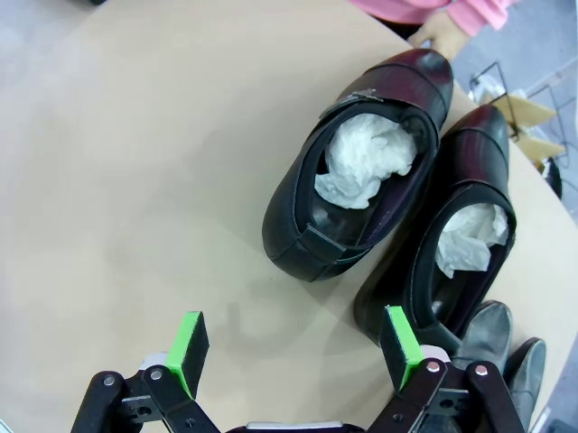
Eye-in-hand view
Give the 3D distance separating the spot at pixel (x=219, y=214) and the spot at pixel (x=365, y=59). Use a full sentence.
The vector from the spot at pixel (x=219, y=214) to the spot at pixel (x=365, y=59) has a length of 21.6 cm.
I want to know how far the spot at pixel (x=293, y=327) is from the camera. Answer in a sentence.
The camera's distance to the spot at pixel (x=293, y=327) comes out to 25.6 cm.
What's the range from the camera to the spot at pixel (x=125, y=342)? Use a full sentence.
In this image, the depth of the spot at pixel (x=125, y=342) is roughly 23.2 cm.
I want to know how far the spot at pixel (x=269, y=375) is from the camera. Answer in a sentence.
The camera's distance to the spot at pixel (x=269, y=375) comes out to 24.7 cm.
